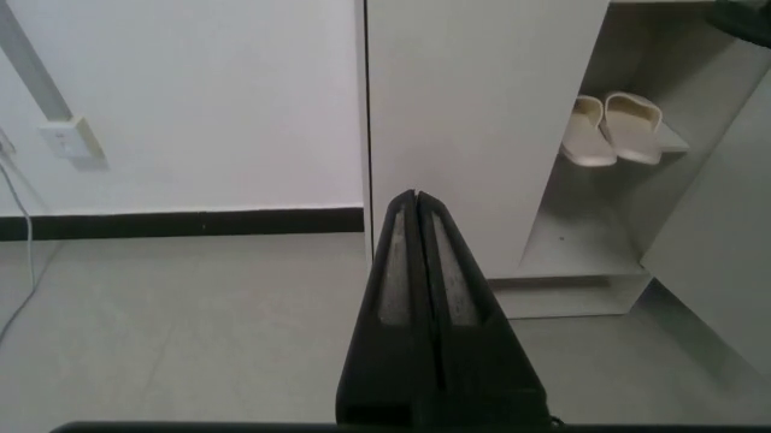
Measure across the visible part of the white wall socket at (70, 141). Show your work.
Actual span ≈ 7.6 cm
Opposite edges: (53, 150), (91, 131)
Span in the image = √((91 - 53)² + (150 - 131)²) = 42 px
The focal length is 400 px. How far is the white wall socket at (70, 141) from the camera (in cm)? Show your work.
Depth = focal length × actual span / span in the image = 400 × 7.6 / 42 = 72.4 cm
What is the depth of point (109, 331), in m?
0.702
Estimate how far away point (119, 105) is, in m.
0.669
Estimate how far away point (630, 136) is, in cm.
53.3
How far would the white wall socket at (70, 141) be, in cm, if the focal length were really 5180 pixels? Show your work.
Depth = focal length × actual span / span in the image = 5180 × 7.6 / 42 = 937.3 cm
